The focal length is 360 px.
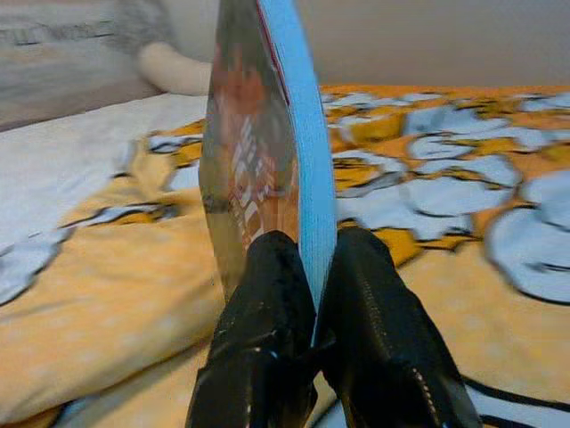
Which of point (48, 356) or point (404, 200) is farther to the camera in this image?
point (404, 200)

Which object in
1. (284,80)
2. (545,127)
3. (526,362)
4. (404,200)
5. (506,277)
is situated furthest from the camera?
(545,127)

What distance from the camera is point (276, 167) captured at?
0.399ft

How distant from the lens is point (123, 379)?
0.24 m

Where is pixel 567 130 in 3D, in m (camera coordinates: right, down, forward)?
(0.446, -0.128, 0.564)

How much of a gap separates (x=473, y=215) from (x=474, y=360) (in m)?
0.19

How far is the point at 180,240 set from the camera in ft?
1.11

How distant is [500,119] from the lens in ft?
2.14

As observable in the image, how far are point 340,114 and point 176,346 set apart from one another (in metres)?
0.71

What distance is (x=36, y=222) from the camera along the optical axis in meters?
0.56

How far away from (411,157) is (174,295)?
0.41m

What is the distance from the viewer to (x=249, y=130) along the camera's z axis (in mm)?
146

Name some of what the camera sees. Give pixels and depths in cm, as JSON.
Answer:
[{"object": "book", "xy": [259, 151], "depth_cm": 13.7}]

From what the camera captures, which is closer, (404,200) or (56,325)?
(56,325)

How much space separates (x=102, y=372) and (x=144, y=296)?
0.196ft

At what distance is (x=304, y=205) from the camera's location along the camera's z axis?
89mm

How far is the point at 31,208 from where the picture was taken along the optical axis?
2.053ft

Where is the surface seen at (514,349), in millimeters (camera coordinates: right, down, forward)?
(147, 88, 230)
